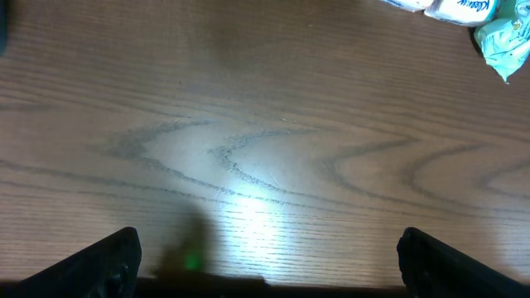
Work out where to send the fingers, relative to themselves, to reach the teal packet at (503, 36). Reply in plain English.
Shift 22 cm to the right, 6 cm up and 20 cm forward.
